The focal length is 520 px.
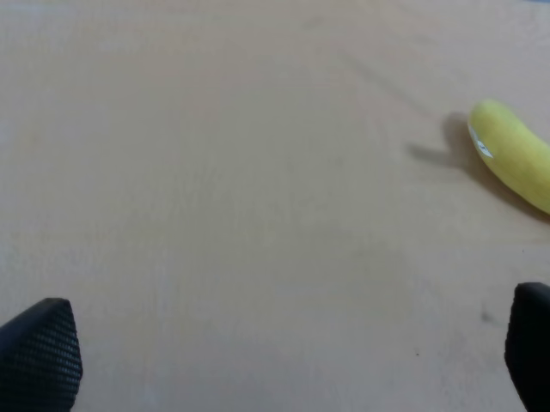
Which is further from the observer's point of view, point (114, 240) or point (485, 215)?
point (485, 215)

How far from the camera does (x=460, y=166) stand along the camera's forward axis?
0.48 m

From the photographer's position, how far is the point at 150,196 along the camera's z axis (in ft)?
1.40

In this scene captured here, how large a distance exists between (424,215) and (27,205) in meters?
0.32

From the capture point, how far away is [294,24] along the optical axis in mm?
568

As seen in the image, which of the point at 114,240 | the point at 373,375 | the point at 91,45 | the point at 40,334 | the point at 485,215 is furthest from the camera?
the point at 91,45

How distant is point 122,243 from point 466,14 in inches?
18.47

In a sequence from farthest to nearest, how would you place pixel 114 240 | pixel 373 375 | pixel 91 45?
pixel 91 45, pixel 114 240, pixel 373 375

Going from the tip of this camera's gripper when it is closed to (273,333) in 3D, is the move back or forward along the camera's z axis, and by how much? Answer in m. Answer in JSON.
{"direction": "forward", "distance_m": 0.254}

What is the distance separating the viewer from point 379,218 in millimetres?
439

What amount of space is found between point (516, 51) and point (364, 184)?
0.27 m

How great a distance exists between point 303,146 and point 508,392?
253 millimetres

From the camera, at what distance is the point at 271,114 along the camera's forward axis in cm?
49.1

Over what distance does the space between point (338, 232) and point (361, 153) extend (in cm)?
9.0

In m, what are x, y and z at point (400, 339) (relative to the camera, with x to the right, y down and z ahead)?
(0.089, 0.096, 0.382)

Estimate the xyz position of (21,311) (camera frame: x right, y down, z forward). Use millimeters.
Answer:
(-176, 72, 364)

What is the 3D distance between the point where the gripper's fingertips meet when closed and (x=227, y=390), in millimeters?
251

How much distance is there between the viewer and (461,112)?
0.52m

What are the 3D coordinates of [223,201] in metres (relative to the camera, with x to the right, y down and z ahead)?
(-0.044, -0.005, 0.432)

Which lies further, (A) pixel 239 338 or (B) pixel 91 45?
(B) pixel 91 45

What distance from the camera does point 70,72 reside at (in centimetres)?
49.3

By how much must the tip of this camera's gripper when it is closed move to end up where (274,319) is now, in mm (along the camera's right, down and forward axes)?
(-6, 54, 260)

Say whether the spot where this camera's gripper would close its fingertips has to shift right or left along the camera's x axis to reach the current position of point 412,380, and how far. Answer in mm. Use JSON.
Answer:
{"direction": "right", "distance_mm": 90}

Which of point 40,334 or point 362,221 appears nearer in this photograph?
point 40,334

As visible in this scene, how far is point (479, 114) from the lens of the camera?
0.48m

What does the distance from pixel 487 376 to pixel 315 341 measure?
0.12 metres

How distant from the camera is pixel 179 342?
363 mm
